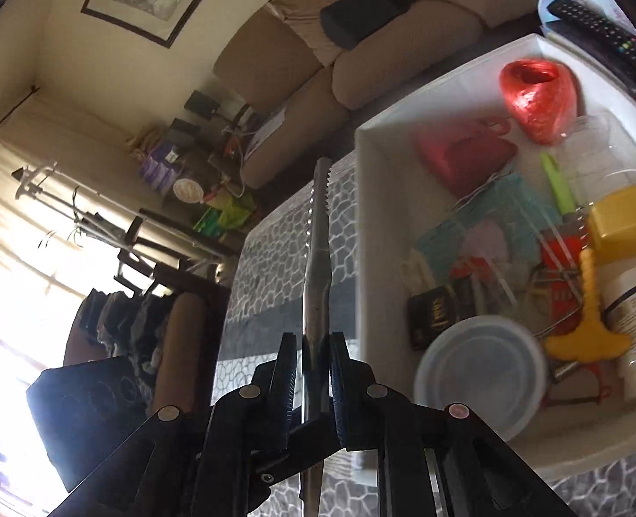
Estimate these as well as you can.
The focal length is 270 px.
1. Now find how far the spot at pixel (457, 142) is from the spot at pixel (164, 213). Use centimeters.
200.0 cm
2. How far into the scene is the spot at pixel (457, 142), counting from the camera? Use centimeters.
22.2 cm
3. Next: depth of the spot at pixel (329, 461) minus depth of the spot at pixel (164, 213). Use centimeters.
-148.7 cm
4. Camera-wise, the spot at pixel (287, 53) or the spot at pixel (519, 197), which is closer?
The spot at pixel (519, 197)
